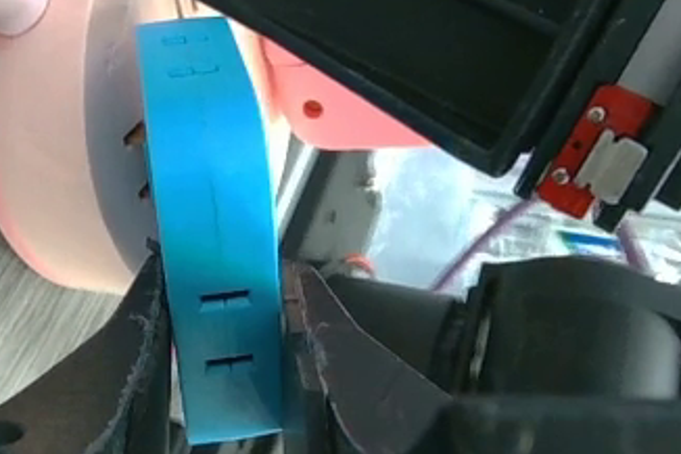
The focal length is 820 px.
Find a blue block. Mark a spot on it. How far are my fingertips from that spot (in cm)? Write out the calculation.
Where the fingertips would meet: pixel (236, 274), depth ~ 14.9 cm
Blue block: pixel (214, 191), depth ~ 11.6 cm
Forward = object depth - fingertip depth = 11.6 - 14.9 = -3.3 cm
Right of the fingertips ~ -0.2 cm
Down from the fingertips ~ -1.6 cm
Distance = sqrt(forward**2 + right**2 + down**2) = sqrt((-3.3)**2 + (-0.2)**2 + (-1.6)**2) = 3.7 cm
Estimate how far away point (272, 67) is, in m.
0.201
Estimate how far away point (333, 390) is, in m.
0.086
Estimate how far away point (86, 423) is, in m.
0.076
